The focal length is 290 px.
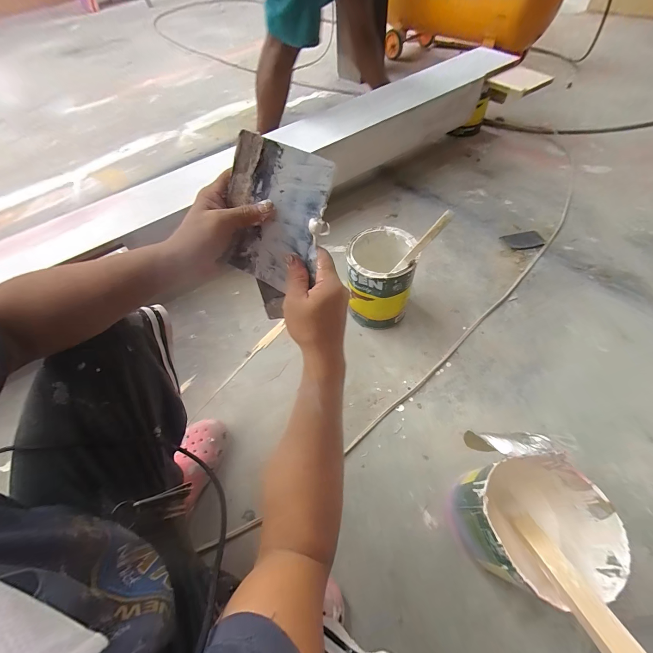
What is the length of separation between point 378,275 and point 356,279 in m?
0.06

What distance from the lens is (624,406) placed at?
64.5cm

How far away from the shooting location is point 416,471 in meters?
0.60

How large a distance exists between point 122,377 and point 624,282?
48.08 inches

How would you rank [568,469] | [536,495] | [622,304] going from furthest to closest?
[622,304]
[536,495]
[568,469]

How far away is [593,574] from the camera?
39.3 centimetres

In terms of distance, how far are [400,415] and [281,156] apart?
0.58 metres

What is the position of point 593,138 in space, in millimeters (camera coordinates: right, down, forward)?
(1129, -795, 1236)

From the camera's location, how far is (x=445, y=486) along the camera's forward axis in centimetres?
57.4

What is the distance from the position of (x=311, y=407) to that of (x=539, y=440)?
37.3 centimetres

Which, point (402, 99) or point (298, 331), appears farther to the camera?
point (402, 99)

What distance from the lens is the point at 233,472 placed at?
0.63m

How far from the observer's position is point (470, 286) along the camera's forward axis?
86.8 centimetres

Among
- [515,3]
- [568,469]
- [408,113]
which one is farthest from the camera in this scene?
[515,3]

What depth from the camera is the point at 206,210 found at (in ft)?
0.97

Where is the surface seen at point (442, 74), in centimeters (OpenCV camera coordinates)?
(47.0, -101.8, 118.2)

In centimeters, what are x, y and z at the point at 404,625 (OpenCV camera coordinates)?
(13.2, 50.5, 49.4)

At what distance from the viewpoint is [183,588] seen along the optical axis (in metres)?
0.32

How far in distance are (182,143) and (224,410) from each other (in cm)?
170.9

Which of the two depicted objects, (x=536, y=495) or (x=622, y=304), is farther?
(x=622, y=304)

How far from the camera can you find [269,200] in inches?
11.77

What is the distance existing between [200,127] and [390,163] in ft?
4.52

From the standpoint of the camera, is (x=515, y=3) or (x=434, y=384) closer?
(x=434, y=384)
